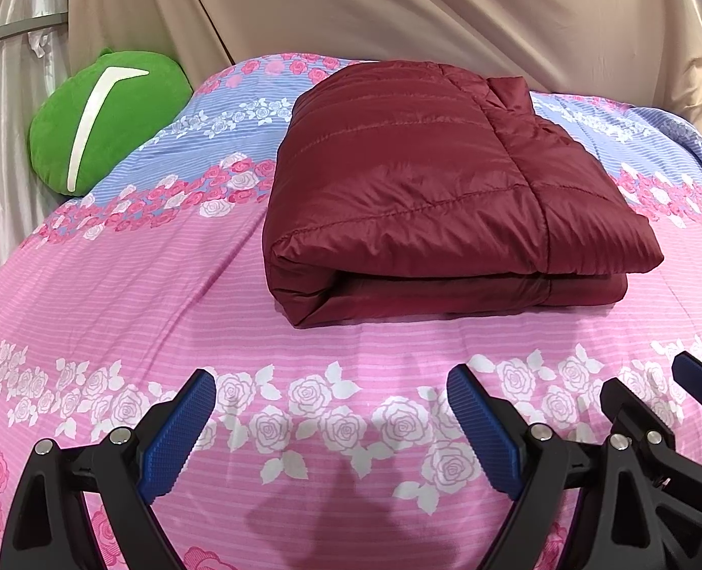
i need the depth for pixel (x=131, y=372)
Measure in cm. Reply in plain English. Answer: Maybe 15 cm.
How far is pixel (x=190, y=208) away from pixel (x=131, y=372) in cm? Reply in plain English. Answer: I get 20 cm.
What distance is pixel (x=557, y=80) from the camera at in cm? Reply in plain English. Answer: Depth: 43 cm.
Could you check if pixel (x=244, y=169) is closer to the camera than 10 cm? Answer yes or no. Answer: no
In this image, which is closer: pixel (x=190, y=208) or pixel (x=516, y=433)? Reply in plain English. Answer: I'd say pixel (x=516, y=433).
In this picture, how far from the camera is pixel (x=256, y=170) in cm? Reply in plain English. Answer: 34 cm.
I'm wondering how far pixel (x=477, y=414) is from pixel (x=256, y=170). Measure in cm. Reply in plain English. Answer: Straight line: 35 cm.
